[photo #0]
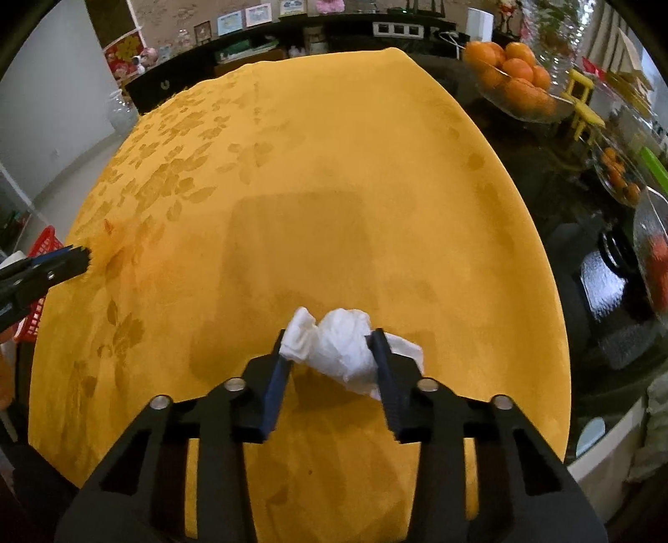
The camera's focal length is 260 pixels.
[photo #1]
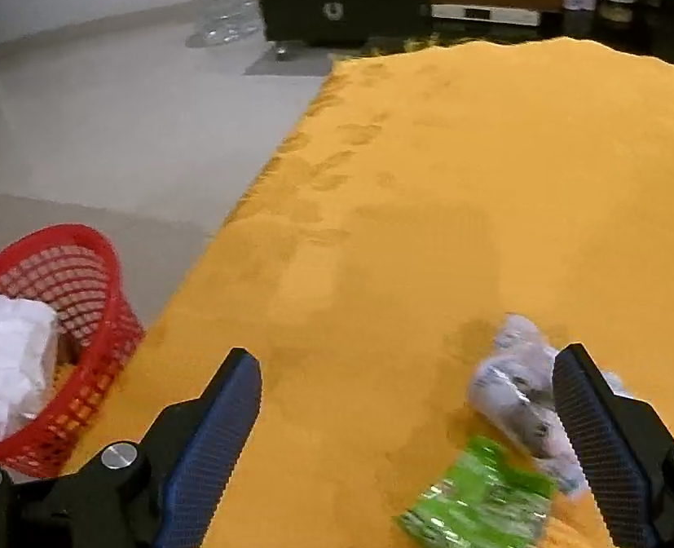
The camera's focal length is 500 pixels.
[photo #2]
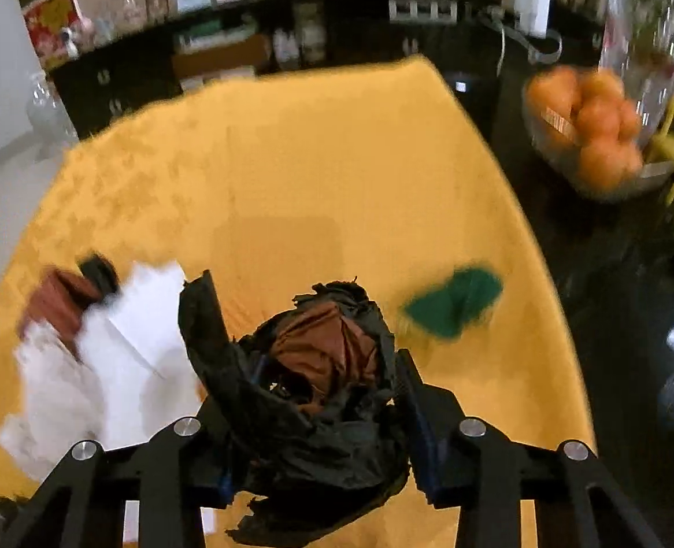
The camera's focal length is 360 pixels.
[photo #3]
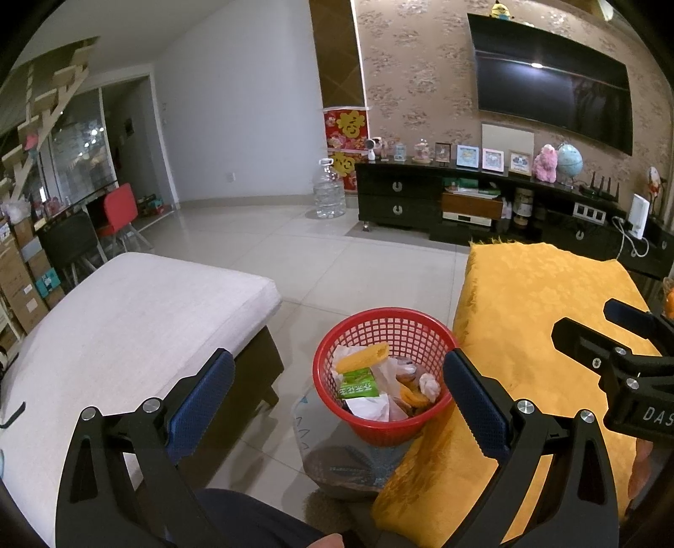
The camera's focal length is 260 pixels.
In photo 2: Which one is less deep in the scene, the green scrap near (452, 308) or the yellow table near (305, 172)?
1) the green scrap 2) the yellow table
1
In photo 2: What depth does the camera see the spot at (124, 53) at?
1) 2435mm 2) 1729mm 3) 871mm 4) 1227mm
3
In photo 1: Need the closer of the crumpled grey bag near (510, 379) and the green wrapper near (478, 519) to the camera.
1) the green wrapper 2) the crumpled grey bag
1
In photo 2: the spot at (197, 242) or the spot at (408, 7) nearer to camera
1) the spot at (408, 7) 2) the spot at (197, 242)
2
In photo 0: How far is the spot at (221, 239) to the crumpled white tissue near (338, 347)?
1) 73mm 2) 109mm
2
